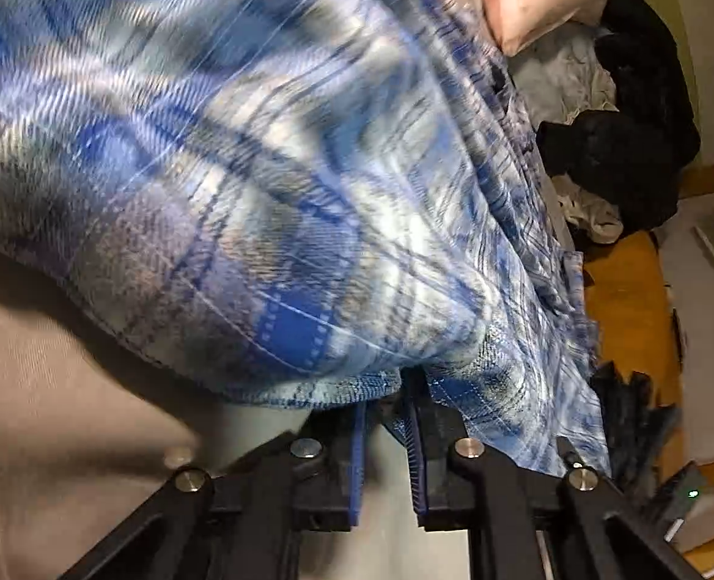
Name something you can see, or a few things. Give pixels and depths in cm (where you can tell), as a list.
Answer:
- orange cloth [624, 297]: 81.2 cm
- plaid shirt [208, 163]: 6.0 cm
- beige sheet [13, 420]

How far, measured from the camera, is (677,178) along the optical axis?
0.645 m

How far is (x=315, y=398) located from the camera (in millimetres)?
76

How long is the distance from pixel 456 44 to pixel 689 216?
4.853 ft

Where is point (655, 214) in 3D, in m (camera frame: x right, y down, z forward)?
(0.764, -0.191, 0.727)

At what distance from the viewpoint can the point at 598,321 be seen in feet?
2.695

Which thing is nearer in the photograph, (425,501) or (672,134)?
(425,501)

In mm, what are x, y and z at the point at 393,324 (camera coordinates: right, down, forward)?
(8, 7, 78)

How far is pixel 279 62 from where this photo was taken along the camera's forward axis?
7.2 cm

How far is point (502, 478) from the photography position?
0.207ft

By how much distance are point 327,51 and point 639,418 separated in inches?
21.86

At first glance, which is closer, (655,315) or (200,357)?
(200,357)

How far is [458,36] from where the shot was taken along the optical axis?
176 millimetres

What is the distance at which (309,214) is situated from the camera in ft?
0.228

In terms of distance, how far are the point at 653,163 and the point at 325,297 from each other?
0.864 metres

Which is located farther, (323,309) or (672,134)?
(672,134)

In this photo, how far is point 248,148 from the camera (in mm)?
65
